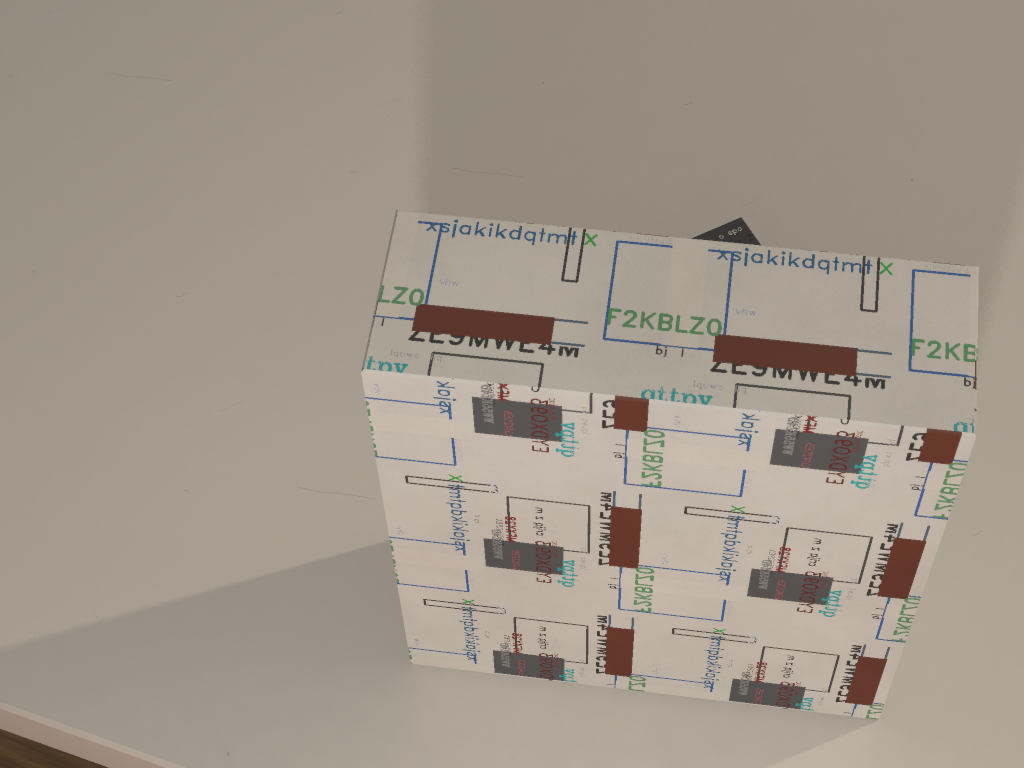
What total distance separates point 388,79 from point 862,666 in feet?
1.219

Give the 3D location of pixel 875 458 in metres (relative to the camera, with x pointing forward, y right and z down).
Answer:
(0.569, 0.107, 0.022)

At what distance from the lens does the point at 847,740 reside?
72.4 centimetres

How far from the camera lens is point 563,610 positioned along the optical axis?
686 mm

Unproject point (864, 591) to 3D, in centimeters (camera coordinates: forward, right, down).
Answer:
(64.1, 11.7, 6.9)

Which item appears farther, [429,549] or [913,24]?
[913,24]

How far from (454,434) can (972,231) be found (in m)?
0.347

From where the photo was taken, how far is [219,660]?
0.748 m

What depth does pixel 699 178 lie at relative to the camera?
0.868 m

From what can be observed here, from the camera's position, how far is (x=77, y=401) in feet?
2.668

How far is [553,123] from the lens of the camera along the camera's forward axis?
887mm

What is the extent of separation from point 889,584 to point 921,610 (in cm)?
12.4

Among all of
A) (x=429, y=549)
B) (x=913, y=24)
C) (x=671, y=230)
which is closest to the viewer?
(x=429, y=549)

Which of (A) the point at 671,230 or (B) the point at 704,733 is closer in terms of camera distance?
(B) the point at 704,733

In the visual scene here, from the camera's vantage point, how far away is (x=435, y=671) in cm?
74.3

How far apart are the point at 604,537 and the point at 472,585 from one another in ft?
0.215

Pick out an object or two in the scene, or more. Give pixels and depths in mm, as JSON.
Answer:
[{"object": "box", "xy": [666, 456], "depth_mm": 585}]

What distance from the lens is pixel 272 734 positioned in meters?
0.731
